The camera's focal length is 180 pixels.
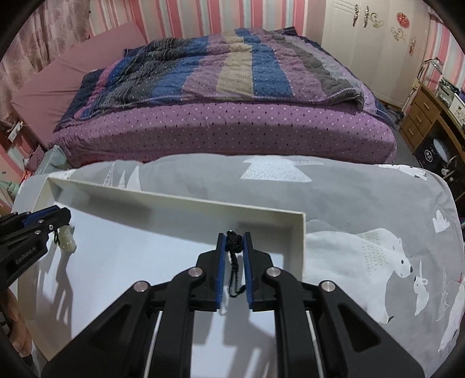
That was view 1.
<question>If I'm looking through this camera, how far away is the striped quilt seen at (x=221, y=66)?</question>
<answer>31.6 inches.</answer>
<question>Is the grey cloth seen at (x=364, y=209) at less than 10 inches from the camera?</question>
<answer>Yes.</answer>
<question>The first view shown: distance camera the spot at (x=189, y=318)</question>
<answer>1.9 inches.</answer>
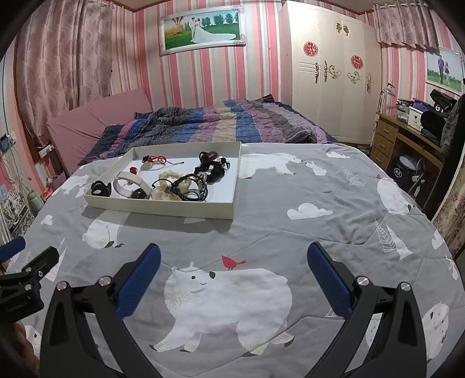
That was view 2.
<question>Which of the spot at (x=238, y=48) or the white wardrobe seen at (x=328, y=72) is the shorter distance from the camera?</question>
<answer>The white wardrobe seen at (x=328, y=72).</answer>
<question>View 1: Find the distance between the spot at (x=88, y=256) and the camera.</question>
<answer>5.3 inches.</answer>
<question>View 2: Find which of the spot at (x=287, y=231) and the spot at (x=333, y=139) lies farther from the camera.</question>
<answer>The spot at (x=333, y=139).</answer>
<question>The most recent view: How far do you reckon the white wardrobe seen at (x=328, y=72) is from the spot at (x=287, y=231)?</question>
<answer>100.4 inches.</answer>
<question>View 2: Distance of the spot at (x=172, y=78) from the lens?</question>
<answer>92.7 inches.</answer>
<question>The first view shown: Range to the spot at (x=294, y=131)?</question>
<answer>26.1 inches.</answer>
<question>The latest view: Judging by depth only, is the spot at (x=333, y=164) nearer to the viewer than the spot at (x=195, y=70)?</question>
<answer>Yes.</answer>
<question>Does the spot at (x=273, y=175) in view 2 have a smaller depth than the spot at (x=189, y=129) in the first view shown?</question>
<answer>Yes.</answer>
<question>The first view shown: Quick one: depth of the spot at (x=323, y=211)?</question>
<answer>6.0 inches.</answer>
